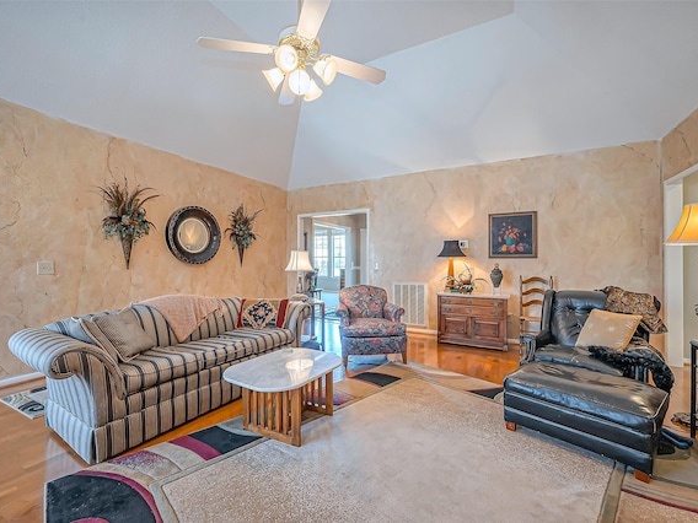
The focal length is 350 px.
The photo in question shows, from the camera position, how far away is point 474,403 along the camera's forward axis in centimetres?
300

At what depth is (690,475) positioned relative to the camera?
6.67 ft

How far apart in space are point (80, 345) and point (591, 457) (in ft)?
10.5

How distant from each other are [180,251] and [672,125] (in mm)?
6276

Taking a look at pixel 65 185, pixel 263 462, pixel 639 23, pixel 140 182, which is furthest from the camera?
pixel 140 182

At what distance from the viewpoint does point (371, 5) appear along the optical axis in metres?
3.19

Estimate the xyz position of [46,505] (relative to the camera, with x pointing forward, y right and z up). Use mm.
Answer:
(1744, -1519, -1222)

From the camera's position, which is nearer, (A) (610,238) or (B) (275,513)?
(B) (275,513)

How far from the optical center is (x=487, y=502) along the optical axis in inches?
70.4

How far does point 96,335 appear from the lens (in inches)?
95.6

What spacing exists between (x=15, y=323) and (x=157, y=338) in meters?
1.74

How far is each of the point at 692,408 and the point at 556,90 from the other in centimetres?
327

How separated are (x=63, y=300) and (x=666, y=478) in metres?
5.33

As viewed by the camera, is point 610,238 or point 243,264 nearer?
point 610,238

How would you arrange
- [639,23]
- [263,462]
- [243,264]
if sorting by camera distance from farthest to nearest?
[243,264], [639,23], [263,462]

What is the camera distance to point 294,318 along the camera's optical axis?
12.9ft

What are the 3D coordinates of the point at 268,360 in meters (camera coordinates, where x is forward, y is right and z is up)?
(2.72, -0.63, -0.77)

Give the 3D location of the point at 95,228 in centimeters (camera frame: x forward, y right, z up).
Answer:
(411, -299, 38)

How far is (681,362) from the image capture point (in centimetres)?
409

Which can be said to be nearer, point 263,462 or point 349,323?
point 263,462

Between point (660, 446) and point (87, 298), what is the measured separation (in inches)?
213

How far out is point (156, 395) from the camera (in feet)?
8.11

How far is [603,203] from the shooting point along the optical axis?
458 cm
